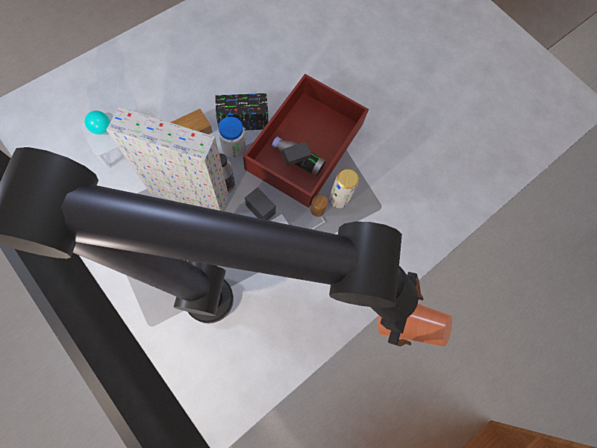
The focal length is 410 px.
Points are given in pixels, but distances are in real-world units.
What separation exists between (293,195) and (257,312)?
30.7 centimetres

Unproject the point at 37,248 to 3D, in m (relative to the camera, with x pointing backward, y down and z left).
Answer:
(-0.424, 0.025, 0.268)

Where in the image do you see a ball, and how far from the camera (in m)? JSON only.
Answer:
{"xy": [97, 122], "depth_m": 0.965}

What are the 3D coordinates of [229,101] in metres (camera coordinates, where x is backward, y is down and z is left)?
(-1.072, -0.319, 0.179)

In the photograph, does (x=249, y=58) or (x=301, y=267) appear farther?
(x=249, y=58)

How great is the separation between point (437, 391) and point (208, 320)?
1.07 meters

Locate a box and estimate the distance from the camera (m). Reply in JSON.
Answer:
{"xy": [171, 159], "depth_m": 0.807}

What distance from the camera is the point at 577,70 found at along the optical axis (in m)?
1.43

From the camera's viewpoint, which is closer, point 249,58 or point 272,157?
point 272,157

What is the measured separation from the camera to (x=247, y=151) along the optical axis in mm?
1033

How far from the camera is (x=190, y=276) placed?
2.365 feet

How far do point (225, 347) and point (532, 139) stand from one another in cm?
102.7

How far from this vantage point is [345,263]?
0.50 m

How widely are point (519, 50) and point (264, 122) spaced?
0.85 m

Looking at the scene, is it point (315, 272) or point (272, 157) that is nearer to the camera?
point (315, 272)

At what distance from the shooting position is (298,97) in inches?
45.68

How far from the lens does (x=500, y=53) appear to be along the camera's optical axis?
1.29 meters

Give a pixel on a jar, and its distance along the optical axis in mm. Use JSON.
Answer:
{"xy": [232, 137], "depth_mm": 1007}

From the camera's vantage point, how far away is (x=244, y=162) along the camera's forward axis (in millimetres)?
1056

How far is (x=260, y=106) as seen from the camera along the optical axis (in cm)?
107.4
